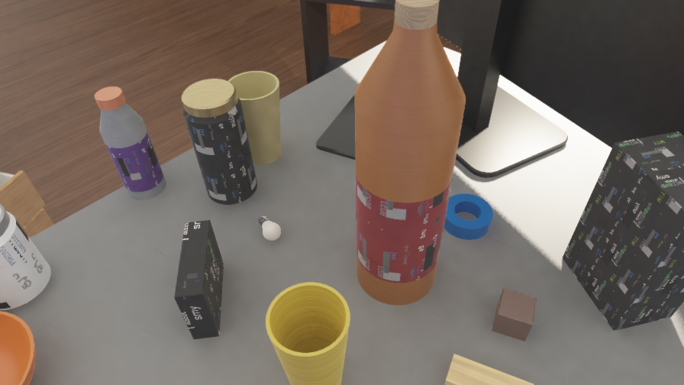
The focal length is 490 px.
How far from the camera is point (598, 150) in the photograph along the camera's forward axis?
69.7 centimetres

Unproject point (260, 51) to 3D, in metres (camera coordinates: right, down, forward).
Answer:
(-0.427, -0.740, 2.583)

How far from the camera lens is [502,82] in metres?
0.832

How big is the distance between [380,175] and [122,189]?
0.420 metres

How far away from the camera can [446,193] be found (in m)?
0.433

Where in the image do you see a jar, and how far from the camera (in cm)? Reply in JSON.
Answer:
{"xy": [220, 140], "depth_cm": 56.0}

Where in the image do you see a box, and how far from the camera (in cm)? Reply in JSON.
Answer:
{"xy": [200, 280], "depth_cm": 46.0}

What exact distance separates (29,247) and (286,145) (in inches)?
13.65

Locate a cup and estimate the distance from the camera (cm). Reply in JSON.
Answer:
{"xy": [309, 331], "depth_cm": 45.1}

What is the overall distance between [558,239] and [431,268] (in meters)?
0.185

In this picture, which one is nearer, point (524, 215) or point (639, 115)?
point (639, 115)

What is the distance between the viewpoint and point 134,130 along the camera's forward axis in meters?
0.585

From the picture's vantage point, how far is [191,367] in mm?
480

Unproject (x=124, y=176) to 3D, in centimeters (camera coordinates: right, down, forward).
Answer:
(-27.6, -2.1, 62.2)

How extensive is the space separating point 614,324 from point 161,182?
0.557 meters

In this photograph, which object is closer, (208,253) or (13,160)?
(208,253)

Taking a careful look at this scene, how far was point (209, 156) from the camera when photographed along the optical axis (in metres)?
0.576

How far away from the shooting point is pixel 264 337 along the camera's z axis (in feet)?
1.642

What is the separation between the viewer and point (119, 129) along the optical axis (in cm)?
57.5
